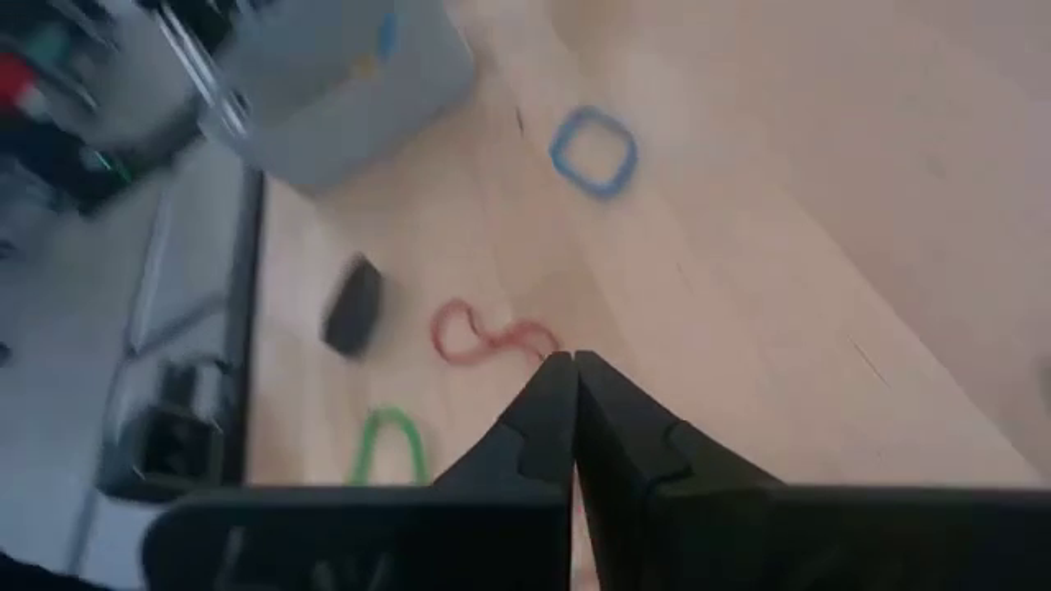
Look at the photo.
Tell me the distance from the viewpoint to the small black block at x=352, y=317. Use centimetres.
30.5 cm or so.
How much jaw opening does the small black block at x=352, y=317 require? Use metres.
Somewhere near 0.025 m.
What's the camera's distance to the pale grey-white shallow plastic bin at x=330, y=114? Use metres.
That's 0.373 m.
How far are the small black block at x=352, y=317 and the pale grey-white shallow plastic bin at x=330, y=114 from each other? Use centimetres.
approx 15.9 cm
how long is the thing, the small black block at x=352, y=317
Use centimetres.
It measures roughly 5.5 cm.
